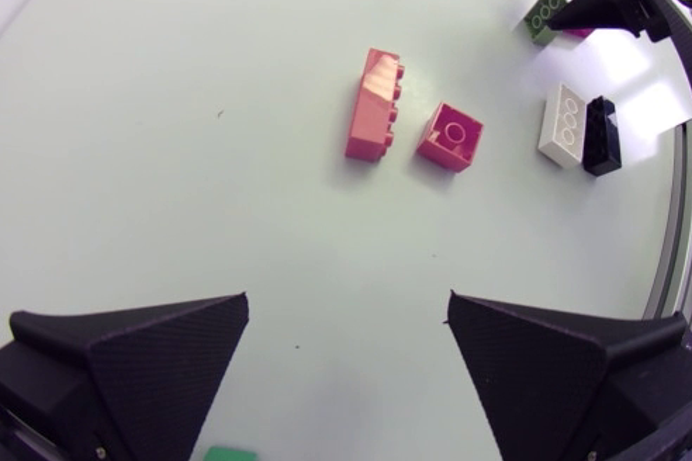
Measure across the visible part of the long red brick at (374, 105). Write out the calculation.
Actual span ≈ 2.4 cm
Endpoints: (355, 102), (397, 110)
Span in pixels = √((397 − 355)² + (110 − 102)²) = 43 px
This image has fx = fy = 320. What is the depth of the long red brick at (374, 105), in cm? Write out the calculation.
Depth = focal length × actual span / span in pixels = 320 × 2.4 / 43 = 17.9 cm
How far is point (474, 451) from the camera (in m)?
0.172
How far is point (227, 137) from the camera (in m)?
0.190
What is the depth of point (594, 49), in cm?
24.0
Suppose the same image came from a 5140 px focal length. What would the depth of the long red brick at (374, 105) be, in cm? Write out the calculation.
Depth = focal length × actual span / span in pixels = 5140 × 2.4 / 43 = 286.9 cm
